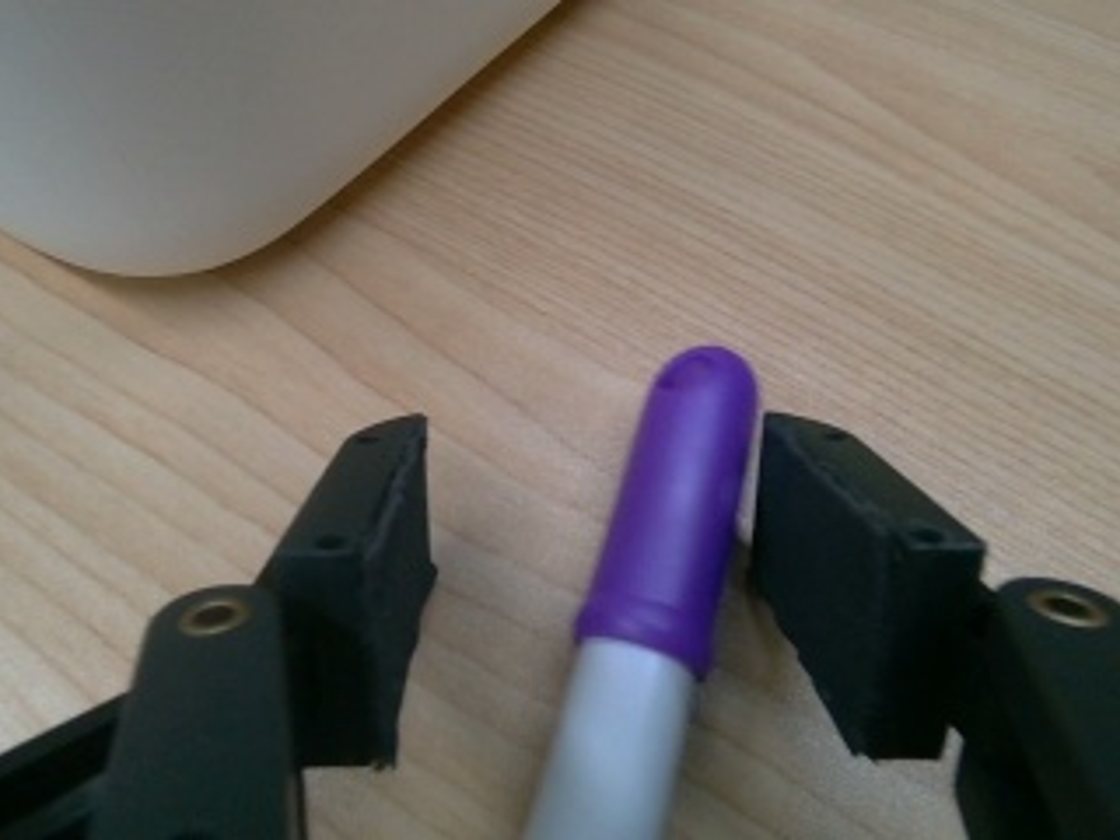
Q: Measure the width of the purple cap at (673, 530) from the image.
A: 0.5 inches.
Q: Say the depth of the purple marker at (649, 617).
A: 3.2 inches.
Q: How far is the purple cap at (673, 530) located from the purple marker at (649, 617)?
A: 0.4 inches.
